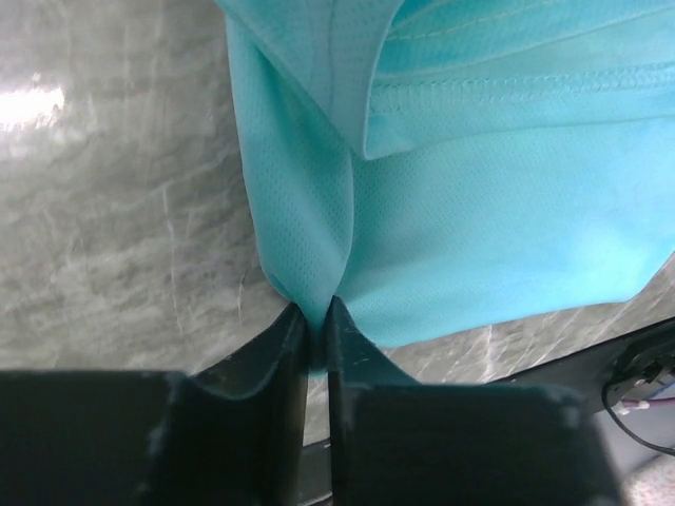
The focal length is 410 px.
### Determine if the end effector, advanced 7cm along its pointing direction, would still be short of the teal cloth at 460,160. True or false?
False

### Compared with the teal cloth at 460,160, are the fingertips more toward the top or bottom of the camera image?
The fingertips are nearer the bottom of the camera image than the teal cloth at 460,160.

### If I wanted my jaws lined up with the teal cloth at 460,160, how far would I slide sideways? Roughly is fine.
0.05m to the right, more or less.

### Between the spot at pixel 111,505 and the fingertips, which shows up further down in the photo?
The spot at pixel 111,505 is further down in the photo.

